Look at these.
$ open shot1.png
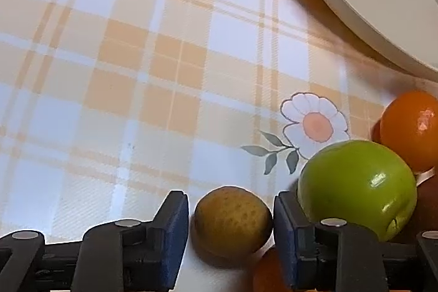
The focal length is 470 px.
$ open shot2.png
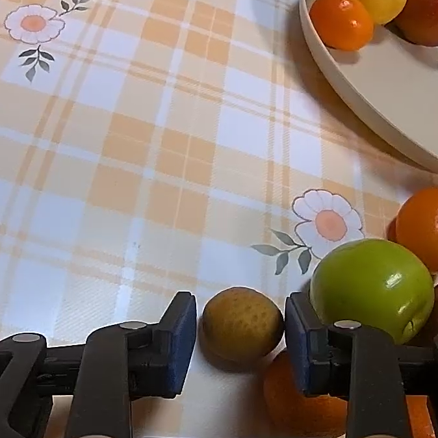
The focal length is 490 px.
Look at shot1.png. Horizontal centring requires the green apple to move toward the left.
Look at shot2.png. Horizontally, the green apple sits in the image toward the right.
